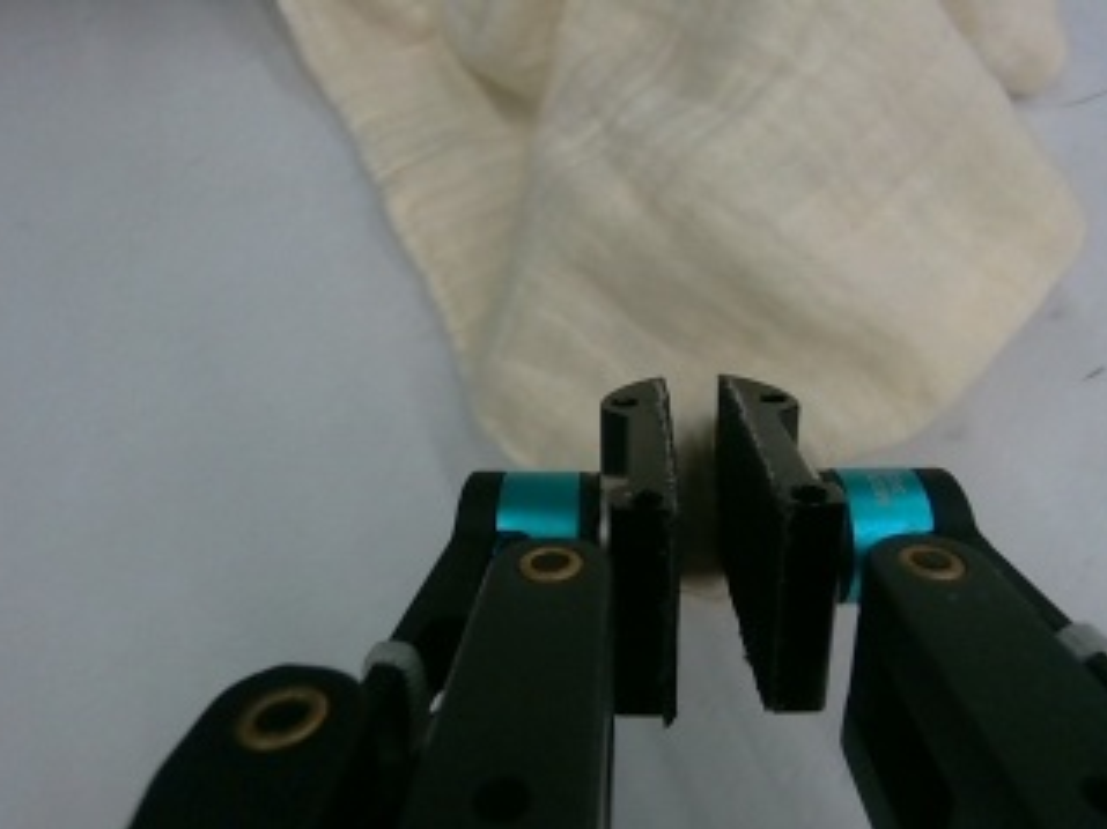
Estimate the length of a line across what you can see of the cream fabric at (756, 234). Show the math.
Actual size ~ 14.7 cm
Edge pixels: (400, 234), (1080, 234)
Size in the image = 1080 - 400 = 680 px
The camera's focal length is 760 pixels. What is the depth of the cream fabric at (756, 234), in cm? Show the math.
Depth = focal length * actual size / size in the image = 760 * 14.7 / 680 = 16.4 cm
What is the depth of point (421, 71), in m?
0.200
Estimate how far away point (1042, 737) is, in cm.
5.0
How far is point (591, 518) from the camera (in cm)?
8.3
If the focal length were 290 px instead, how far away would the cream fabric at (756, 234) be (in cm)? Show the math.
Depth = focal length * actual size / size in the image = 290 * 14.7 / 680 = 6.3 cm
